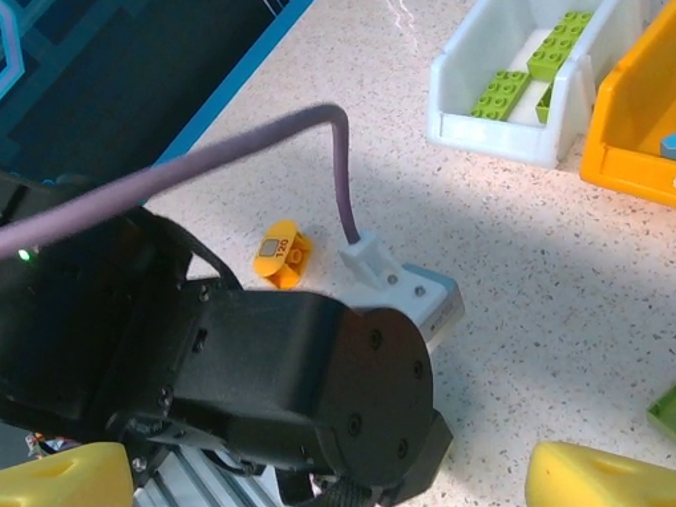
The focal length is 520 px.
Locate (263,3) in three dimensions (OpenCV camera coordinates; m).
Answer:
(-0.118, -0.394, 0.828)

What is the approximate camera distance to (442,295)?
0.872ft

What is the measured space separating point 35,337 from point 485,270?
334 mm

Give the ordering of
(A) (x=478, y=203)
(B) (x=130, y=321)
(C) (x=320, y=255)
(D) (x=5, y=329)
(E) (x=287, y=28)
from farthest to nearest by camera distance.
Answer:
(E) (x=287, y=28) > (C) (x=320, y=255) > (A) (x=478, y=203) > (B) (x=130, y=321) > (D) (x=5, y=329)

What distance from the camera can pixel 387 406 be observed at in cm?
16.2

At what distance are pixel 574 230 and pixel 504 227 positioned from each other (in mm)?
52

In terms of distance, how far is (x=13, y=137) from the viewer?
2.167 ft

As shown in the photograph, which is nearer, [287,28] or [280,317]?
[280,317]

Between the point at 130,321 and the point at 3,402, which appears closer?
the point at 3,402

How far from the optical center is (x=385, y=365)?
0.163 metres

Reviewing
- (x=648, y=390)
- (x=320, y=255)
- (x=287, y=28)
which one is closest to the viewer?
(x=648, y=390)

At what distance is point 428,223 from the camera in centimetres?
46.4

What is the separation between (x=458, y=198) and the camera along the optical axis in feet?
1.515

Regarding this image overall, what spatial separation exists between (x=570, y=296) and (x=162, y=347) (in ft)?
0.969

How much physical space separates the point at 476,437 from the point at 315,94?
0.464 meters

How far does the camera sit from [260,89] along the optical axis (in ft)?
2.402

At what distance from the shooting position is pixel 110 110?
730 millimetres

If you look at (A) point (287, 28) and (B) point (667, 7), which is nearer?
(B) point (667, 7)

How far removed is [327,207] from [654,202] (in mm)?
289

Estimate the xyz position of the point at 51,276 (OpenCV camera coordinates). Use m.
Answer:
(-0.088, 0.007, 0.155)

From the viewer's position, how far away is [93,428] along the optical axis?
0.166 m

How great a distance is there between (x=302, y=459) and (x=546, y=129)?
0.330 m

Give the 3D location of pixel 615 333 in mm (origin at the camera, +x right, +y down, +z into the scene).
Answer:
(181, 52, 341)
